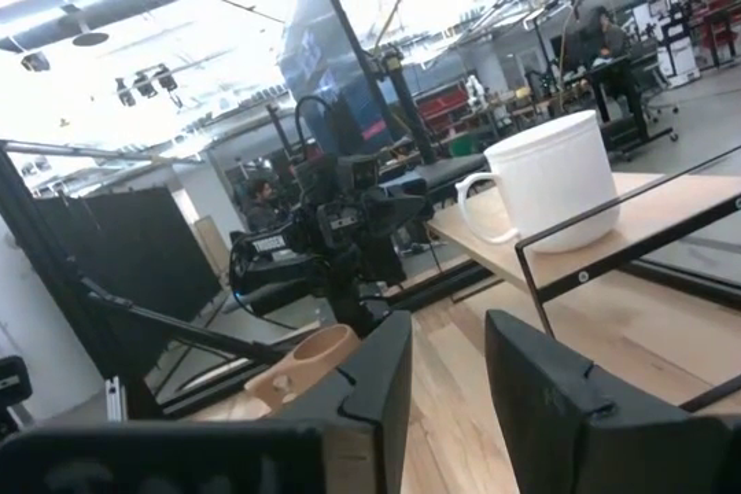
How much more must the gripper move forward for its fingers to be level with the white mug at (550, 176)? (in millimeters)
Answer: I'd say 217 mm.
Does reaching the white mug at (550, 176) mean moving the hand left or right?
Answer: Confirmed: right.
